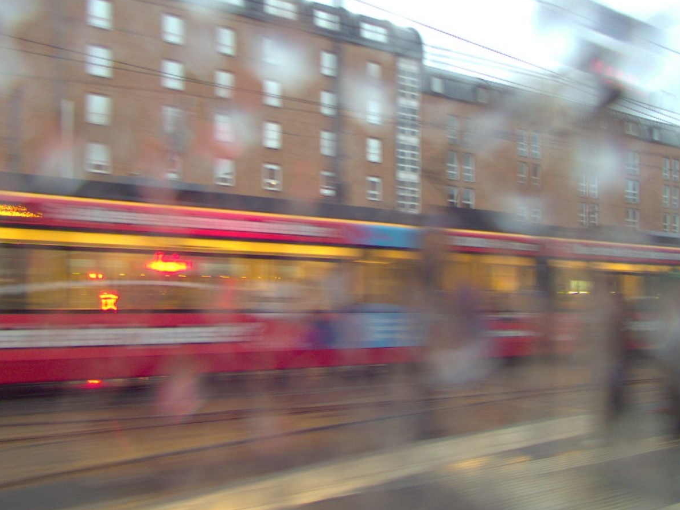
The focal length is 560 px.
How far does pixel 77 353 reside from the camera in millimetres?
8360

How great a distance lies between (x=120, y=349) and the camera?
8.66 m

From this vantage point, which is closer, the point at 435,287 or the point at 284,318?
the point at 284,318

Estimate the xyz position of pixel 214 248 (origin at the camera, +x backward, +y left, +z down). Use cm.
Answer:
(-962, 215, -11)

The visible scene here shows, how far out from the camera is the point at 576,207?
410 centimetres

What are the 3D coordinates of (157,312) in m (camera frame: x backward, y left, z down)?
(-9.00, 2.96, 0.89)

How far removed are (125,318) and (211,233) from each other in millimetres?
1977

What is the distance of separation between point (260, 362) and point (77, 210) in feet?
12.6

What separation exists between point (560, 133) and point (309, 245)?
672cm

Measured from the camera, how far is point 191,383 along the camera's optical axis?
30.4ft

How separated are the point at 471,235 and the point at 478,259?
53cm

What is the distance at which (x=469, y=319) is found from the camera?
12.4 m

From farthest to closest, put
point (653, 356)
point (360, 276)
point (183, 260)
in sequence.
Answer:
point (360, 276), point (183, 260), point (653, 356)

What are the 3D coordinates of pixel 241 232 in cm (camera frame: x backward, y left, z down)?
(-986, 173, -37)

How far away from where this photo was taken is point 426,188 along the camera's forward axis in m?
45.2

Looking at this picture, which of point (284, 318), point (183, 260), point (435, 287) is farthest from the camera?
point (435, 287)

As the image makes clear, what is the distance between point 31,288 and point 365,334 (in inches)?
231

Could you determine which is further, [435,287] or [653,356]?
[435,287]

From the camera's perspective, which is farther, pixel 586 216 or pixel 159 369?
pixel 159 369

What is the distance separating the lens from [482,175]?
48197 mm

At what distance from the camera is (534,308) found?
1340 centimetres

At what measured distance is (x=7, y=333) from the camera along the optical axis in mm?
7888

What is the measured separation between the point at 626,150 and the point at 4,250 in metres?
7.92
